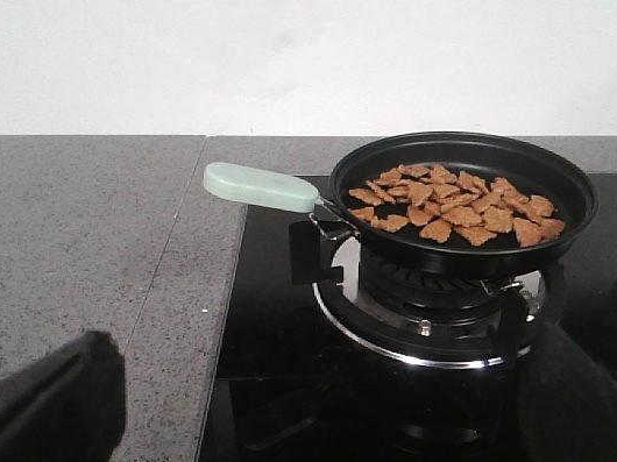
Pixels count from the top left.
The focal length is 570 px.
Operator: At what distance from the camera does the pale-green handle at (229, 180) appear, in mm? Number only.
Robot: 302
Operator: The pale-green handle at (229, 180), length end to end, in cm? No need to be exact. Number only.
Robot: 6
